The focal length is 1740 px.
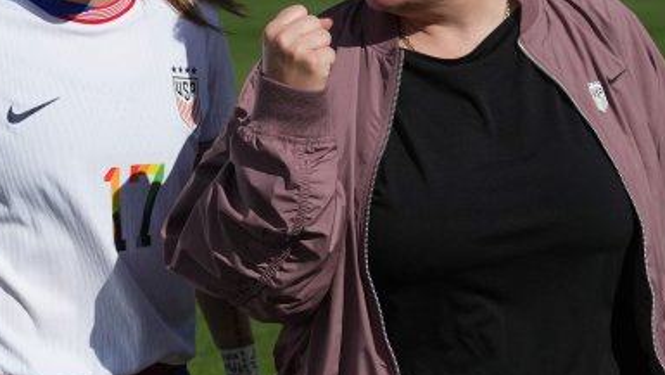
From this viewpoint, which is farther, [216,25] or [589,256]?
[216,25]

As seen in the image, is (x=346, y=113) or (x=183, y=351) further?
(x=183, y=351)

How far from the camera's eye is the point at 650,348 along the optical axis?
2.93 meters

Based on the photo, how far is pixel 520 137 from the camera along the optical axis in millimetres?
2786

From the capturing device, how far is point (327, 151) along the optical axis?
8.49 feet

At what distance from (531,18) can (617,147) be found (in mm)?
256

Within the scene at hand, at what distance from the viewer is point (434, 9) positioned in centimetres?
280

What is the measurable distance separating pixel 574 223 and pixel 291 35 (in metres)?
0.59

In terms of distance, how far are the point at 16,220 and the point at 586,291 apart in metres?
1.00

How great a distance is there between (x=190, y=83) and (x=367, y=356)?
78cm

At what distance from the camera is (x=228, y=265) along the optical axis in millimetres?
2645

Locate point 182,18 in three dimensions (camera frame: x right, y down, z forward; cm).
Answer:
(-29, -33, 334)

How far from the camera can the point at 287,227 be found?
2.58 meters

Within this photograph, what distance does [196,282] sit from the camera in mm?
2742

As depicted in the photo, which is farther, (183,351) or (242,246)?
(183,351)

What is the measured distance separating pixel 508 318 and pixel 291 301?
1.19 feet

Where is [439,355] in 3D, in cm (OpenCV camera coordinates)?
(17, 27, 279)

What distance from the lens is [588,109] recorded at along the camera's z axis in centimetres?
284

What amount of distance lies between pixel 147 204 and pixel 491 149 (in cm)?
71

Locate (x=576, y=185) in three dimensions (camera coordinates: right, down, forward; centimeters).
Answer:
(39, 0, 280)

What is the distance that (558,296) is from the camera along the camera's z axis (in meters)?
2.83
